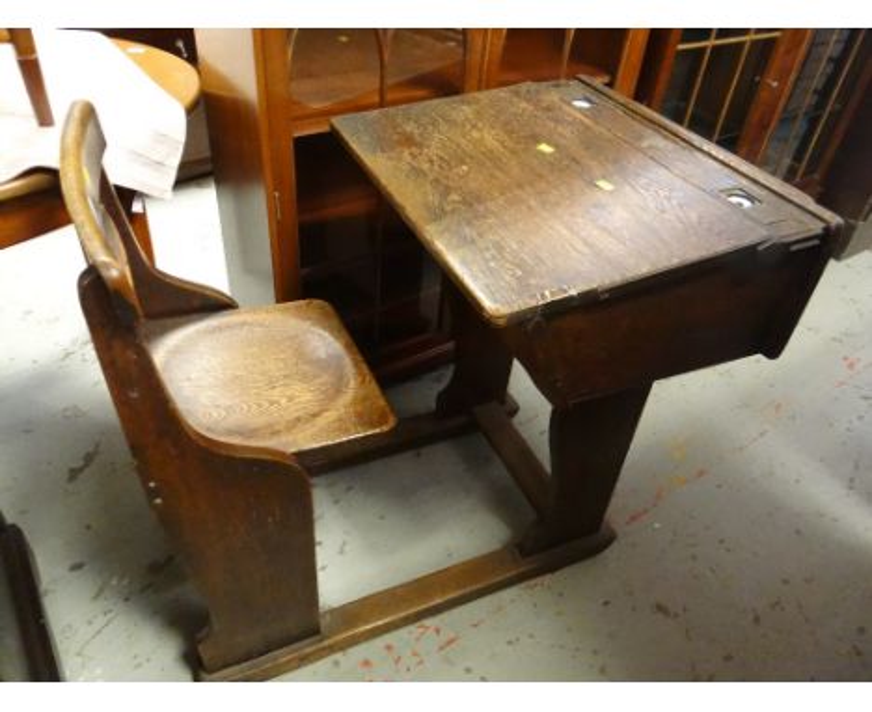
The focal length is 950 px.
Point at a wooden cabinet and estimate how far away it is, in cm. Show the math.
Location: (327, 189)
Edge pixels: (233, 278), (647, 32)
Size in pixels = sqrt((647 - 233)^2 + (278 - 32)^2) = 482 px
Physical size: about 82.2 cm
Distance from the camera = focal length * physical size / size in pixels = 950 * 82.2 / 482 = 162.0 cm
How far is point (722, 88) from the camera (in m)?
2.059
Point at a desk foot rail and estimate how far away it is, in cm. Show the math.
Location: (414, 602)
Edge pixels: (198, 677), (612, 532)
Size in pixels = sqrt((612 - 198)^2 + (677 - 532)^2) = 439 px
Physical size: about 69.3 cm
Distance from the camera = focal length * physical size / size in pixels = 950 * 69.3 / 439 = 150.0 cm
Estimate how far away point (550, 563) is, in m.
1.573
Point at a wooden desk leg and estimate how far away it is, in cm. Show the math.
Location: (585, 465)
Edge pixels: (539, 550), (621, 392)
Size in pixels = sqrt((621 - 539)^2 + (550 - 392)^2) = 178 px
Physical size: about 27.2 cm
Distance from the camera = focal length * physical size / size in pixels = 950 * 27.2 / 178 = 145.2 cm
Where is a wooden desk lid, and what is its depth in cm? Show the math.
Location: (565, 192)
Edge pixels: (334, 129), (833, 226)
Size in pixels = sqrt((833 - 334)^2 + (226 - 129)^2) = 508 px
Physical size: about 68.4 cm
Distance from the camera = focal length * physical size / size in pixels = 950 * 68.4 / 508 = 127.9 cm
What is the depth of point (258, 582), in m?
1.292
